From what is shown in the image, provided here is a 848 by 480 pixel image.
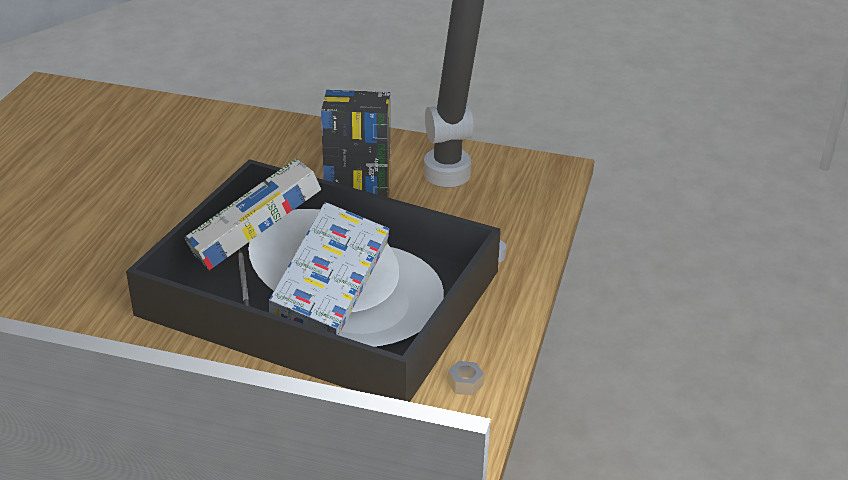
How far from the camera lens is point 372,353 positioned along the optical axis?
4.539ft

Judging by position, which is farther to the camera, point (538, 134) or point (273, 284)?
point (538, 134)

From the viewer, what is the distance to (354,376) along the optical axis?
1420 mm

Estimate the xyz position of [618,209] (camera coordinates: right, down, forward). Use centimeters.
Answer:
(49.0, -7.7, 293.3)

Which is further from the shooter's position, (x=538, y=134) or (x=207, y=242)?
(x=538, y=134)

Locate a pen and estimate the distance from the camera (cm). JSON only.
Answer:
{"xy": [243, 278], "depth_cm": 159.5}

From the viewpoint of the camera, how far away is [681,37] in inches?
146.35

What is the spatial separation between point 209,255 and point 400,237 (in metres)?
0.284

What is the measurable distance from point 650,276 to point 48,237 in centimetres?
149.0

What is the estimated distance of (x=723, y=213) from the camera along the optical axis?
292.6 cm

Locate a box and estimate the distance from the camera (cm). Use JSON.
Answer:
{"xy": [357, 139], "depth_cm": 168.6}

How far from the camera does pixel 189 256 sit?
161.9cm

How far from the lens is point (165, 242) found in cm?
155.2

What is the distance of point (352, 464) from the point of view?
1135mm

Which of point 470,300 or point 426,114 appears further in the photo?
point 426,114

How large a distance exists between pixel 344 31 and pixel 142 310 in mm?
2315

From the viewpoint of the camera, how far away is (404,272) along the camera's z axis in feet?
5.266

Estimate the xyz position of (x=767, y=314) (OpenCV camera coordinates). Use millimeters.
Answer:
(770, 167, 2608)

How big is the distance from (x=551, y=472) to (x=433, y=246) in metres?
0.754
